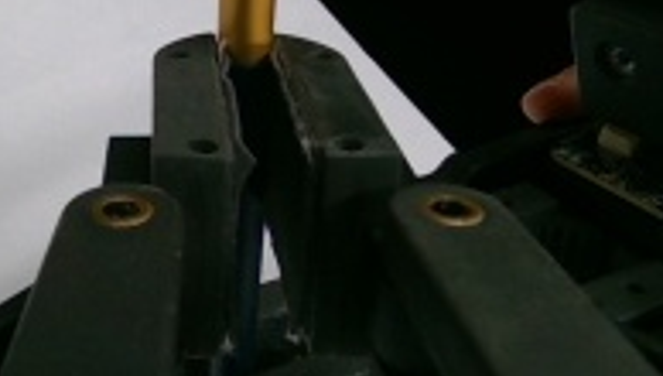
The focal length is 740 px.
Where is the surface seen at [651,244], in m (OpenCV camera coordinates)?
(0.061, 0.010, 0.160)

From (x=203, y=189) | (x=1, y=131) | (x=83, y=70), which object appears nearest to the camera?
(x=203, y=189)

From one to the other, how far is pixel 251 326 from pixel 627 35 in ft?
0.30

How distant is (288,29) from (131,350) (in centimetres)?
40.7

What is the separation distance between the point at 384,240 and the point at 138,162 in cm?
3.3

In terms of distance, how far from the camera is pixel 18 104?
276 mm

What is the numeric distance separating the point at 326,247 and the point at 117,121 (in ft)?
0.81

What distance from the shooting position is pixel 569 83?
0.626ft

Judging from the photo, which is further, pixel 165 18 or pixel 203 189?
pixel 165 18

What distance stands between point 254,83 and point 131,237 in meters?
0.04

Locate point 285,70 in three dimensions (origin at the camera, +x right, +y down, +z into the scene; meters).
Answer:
(-0.006, -0.016, 0.100)

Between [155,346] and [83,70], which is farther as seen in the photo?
[83,70]

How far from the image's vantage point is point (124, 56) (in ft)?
1.10

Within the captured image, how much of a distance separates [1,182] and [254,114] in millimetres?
183

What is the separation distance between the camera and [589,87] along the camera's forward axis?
168 mm

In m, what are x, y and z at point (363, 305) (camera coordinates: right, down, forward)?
(0.003, 0.013, 0.086)

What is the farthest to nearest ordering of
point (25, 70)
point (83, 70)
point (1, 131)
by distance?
1. point (83, 70)
2. point (25, 70)
3. point (1, 131)

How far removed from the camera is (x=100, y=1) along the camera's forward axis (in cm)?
34.3

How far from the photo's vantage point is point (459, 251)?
0.07 m

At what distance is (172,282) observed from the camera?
64 millimetres

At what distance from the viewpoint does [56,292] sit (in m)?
0.06

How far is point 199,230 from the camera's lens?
0.267 ft

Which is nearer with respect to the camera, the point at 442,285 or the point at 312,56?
the point at 442,285
